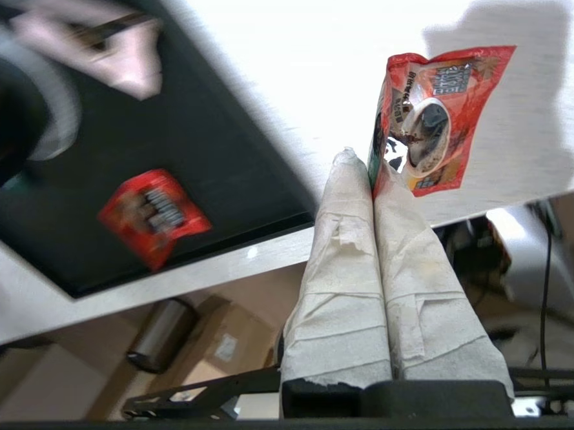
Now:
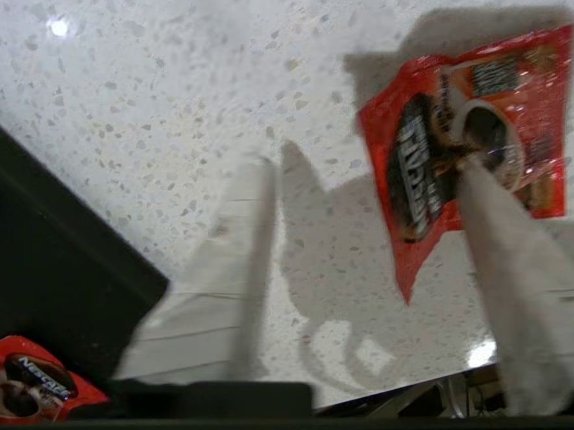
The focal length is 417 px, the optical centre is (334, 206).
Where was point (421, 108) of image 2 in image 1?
moved
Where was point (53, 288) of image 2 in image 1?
[191, 132]
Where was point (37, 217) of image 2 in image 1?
[195, 75]
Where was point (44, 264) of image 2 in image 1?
[189, 113]
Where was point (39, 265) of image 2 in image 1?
[185, 114]
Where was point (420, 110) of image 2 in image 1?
moved
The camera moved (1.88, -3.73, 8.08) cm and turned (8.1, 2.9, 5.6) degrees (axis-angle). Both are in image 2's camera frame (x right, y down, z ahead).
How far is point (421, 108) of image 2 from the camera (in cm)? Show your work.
Match in image 1: it moved, so can't triangulate
Estimated depth ≈ 11.6 cm
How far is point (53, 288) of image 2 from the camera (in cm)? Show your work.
Match in image 1: (191, 132)
Lens distortion: small
Corrected for the turn = (191, 132) rotated by (-8.1, -2.9, -5.6) degrees = (165, 206)
Parallax in x = 165 − 53 = 112 px
Pixels from centre = 165 − 334 = -169 px
Depth = (focal length × move right − pixels from centre × move ahead) ÷ parallax = (417 × 1.88 − (-169) × 8.08) ÷ 112 = (783.96 − (-1365.52)) ÷ 112 = 2149.48 ÷ 112 = 19.2 cm
